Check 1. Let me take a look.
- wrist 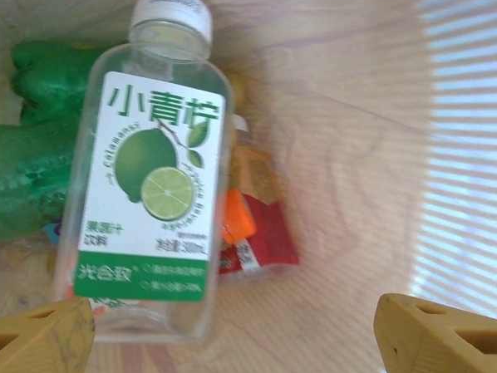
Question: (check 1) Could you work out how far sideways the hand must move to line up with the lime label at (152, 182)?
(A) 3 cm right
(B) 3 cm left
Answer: B

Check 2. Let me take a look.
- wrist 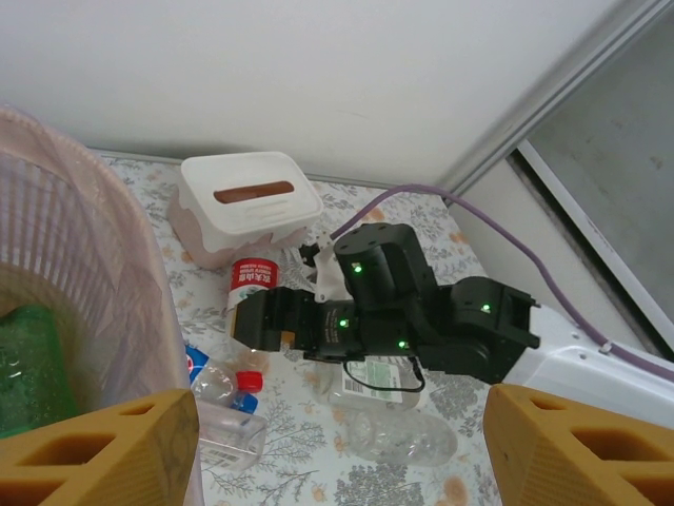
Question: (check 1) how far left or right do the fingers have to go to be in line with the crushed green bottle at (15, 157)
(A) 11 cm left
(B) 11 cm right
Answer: A

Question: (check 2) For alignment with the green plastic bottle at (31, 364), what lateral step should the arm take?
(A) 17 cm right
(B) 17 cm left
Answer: B

